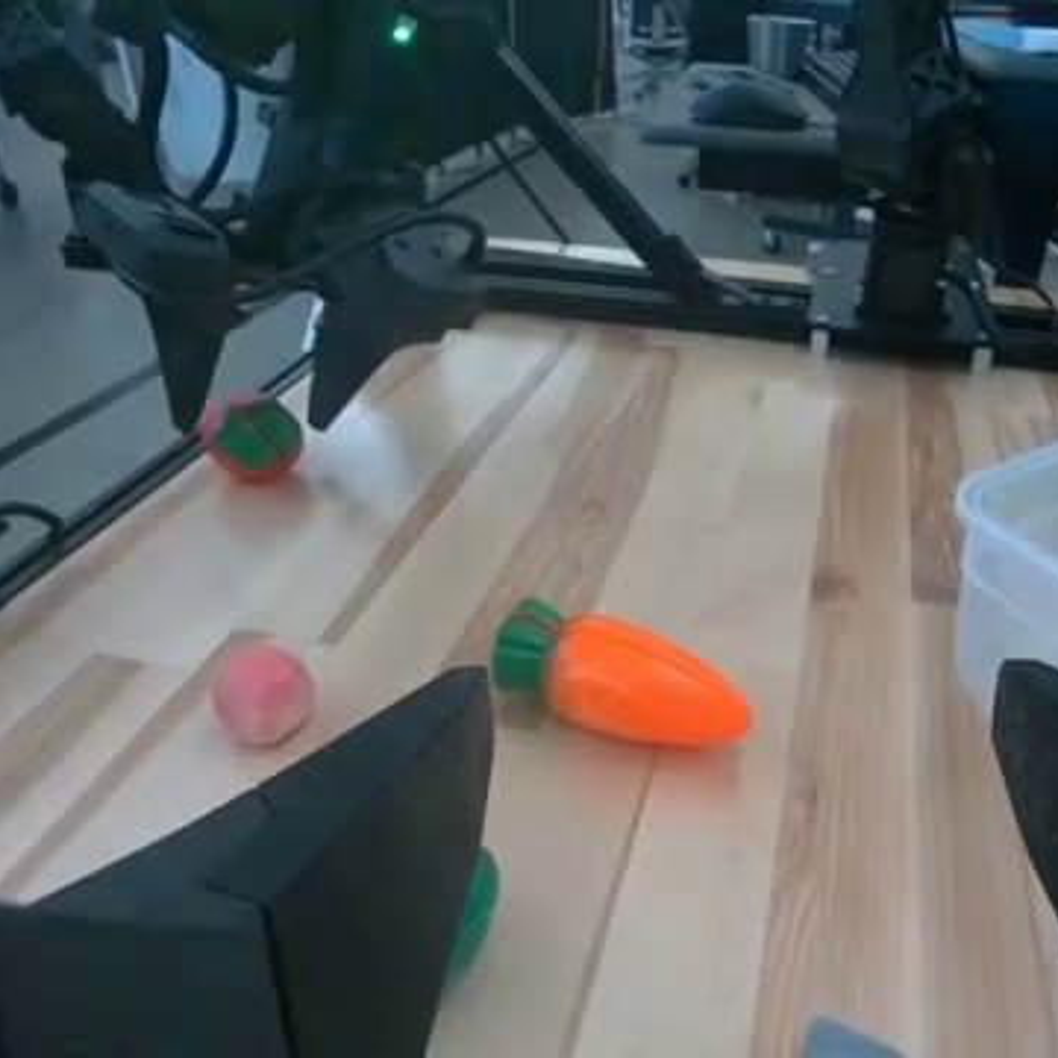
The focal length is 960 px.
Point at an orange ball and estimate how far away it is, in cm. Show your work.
Position in the image: (263, 680)
Edges: (213, 696), (312, 696)
Size in the image = 312 - 213 = 99 px
True size ≈ 3.2 cm
Distance = focal length × true size / size in the image = 960 × 3.2 / 99 = 31.0 cm
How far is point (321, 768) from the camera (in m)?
0.079
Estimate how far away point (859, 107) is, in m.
0.576
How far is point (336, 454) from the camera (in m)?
0.504
